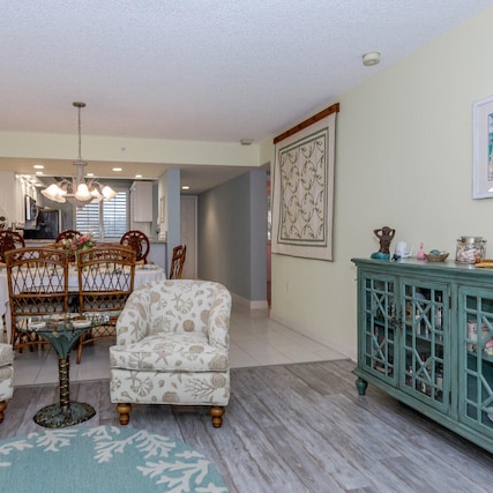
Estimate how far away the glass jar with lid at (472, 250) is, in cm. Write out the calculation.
Endpoints: (455, 250), (486, 250)
True size: about 17.4 cm
Apparent size = 486 - 455 = 31 px
Focal length: about 420 px
Depth = focal length * true size / apparent size = 420 * 17.4 / 31 = 235.7 cm
